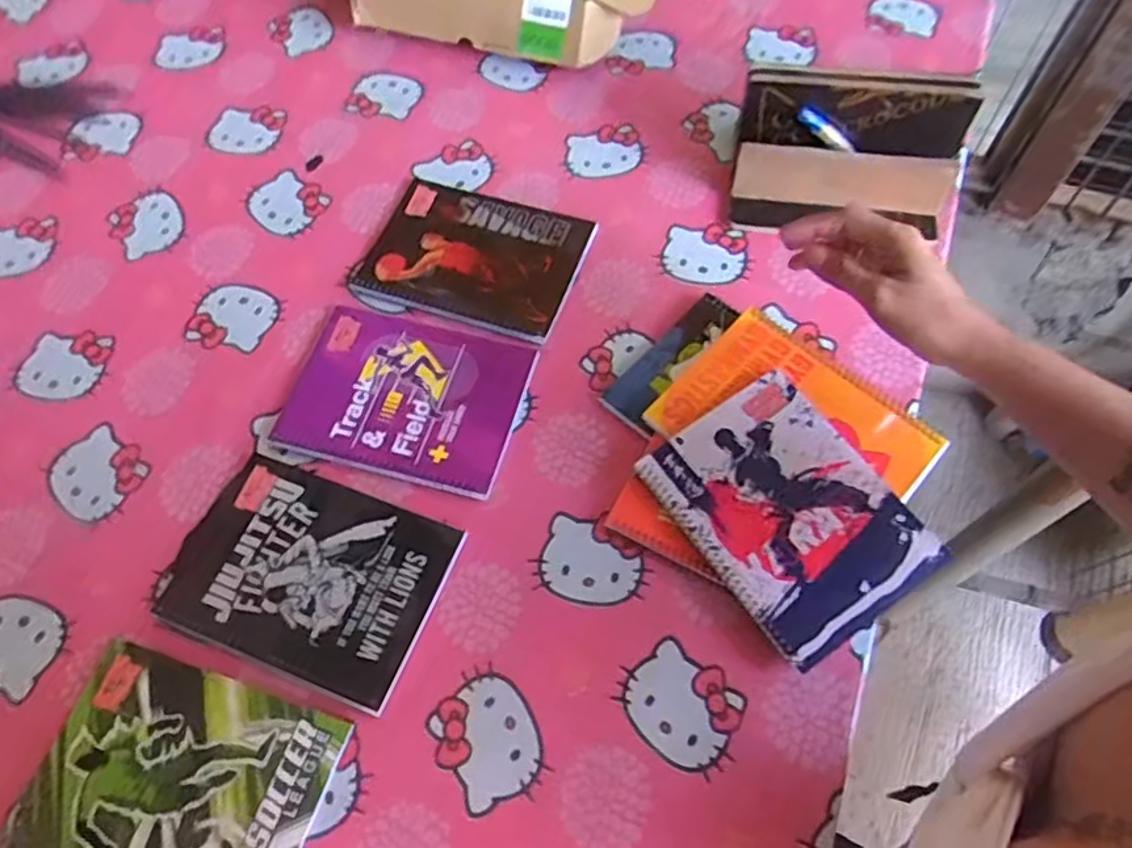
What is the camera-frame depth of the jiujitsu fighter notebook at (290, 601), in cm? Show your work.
Opposite edges: (186, 535), (419, 635)
Physical size across the view ≈ 19.6 cm
Size in the image = √((419 − 186)² + (635 − 535)²) = 254 px
Focal length ≈ 760 px
Depth = focal length × physical size / size in the image = 760 × 19.6 / 254 = 58.6 cm
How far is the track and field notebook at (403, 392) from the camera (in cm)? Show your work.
Opposite edges: (300, 371), (514, 426)
Physical size across the view ≈ 19.0 cm
Size in the image = √((514 − 300)² + (426 − 371)²) = 221 px
Depth = focal length × physical size / size in the image = 760 × 19.0 / 221 = 65.3 cm
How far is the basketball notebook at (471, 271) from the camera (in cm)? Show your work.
Opposite edges: (382, 230), (571, 285)
Physical size across the view ≈ 18.9 cm
Size in the image = √((571 − 382)² + (285 − 230)²) = 197 px
Depth = focal length × physical size / size in the image = 760 × 18.9 / 197 = 72.9 cm
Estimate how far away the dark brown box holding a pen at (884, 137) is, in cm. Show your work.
Opposite edges: (735, 144), (959, 160)
Physical size across the view ≈ 20.8 cm
Size in the image = √((959 − 735)² + (160 − 144)²) = 225 px
Depth = focal length × physical size / size in the image = 760 × 20.8 / 225 = 70.3 cm
